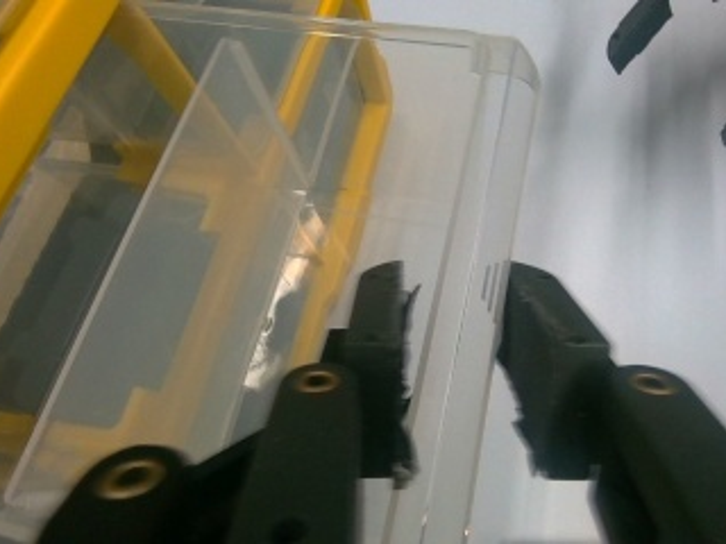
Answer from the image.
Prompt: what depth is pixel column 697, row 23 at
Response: 328 mm

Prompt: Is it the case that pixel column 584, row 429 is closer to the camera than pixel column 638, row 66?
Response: yes

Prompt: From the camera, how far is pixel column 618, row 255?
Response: 281 mm

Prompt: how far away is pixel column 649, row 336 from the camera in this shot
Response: 260 mm

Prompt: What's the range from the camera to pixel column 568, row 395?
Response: 73 mm

